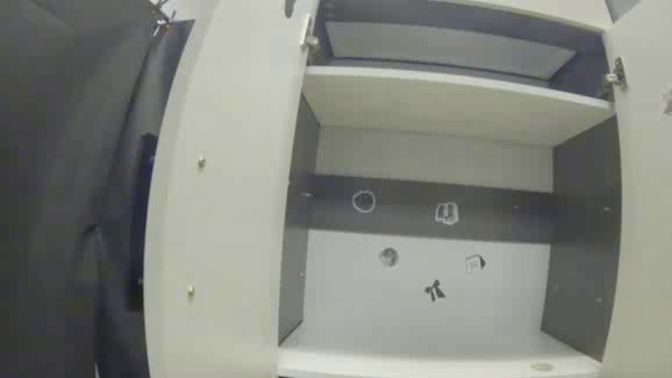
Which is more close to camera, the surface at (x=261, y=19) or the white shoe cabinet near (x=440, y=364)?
surface at (x=261, y=19)
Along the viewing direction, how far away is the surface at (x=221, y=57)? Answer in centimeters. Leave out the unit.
25.9
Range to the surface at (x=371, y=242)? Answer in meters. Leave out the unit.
0.652
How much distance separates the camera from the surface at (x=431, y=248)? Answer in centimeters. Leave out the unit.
63.9
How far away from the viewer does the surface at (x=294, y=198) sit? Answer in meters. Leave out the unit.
0.544
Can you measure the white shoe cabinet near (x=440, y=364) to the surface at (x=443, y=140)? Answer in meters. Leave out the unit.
0.448
